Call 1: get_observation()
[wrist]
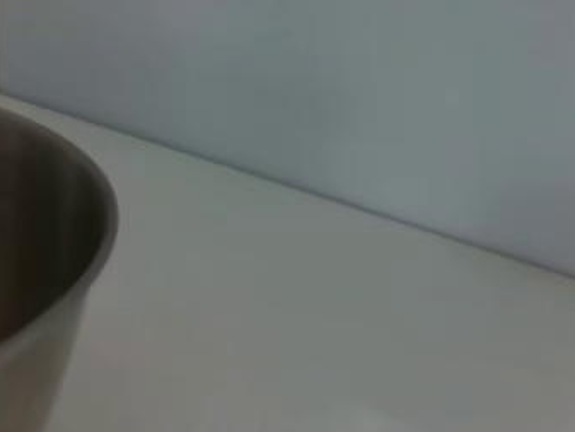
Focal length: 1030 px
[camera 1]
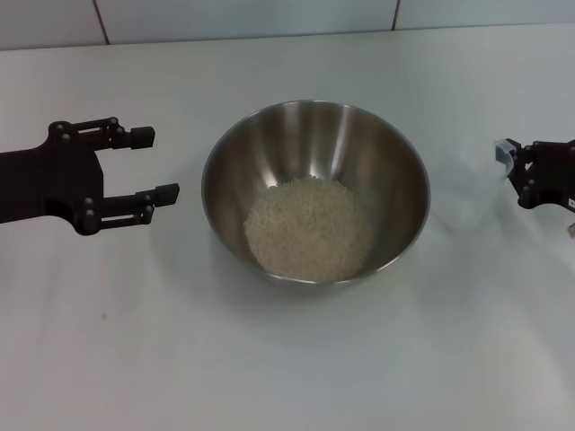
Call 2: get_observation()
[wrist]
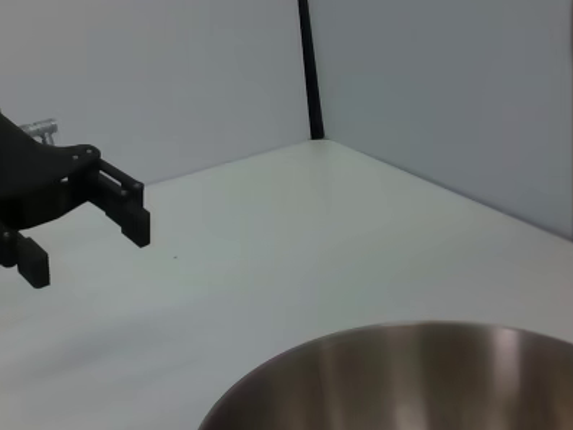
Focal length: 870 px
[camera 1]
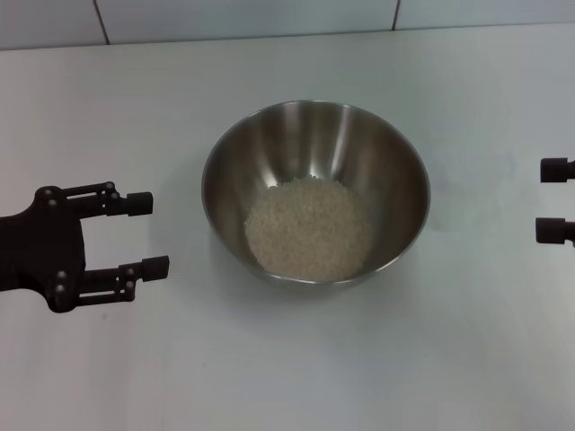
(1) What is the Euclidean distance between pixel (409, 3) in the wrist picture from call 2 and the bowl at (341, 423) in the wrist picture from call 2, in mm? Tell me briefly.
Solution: Estimated: 497 millimeters.
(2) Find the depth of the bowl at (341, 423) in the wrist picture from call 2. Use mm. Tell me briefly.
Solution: Roughly 474 millimeters.
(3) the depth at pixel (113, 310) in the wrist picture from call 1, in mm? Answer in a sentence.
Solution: The depth is 397 millimeters.
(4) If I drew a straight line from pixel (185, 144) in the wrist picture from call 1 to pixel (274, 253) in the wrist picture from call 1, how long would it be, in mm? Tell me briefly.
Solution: Looks like 131 millimeters.
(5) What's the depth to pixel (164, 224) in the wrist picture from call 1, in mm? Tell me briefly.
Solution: Roughly 475 millimeters from the viewpoint.
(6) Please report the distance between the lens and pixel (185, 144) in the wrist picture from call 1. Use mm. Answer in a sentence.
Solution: It's roughly 563 millimeters from the lens.
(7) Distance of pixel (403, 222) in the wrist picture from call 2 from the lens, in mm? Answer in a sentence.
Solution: It's about 825 millimeters away.
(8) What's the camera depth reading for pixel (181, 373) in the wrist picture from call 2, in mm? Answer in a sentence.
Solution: I'd estimate 625 millimeters.
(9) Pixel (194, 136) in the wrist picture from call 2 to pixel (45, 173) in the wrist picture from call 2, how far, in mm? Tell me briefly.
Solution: Around 547 millimeters.
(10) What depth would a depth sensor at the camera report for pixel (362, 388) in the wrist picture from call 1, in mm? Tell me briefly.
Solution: Estimated at 360 millimeters.
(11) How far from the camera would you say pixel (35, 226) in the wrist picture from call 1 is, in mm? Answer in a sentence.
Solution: Pixel (35, 226) in the wrist picture from call 1 sits about 287 millimeters away.
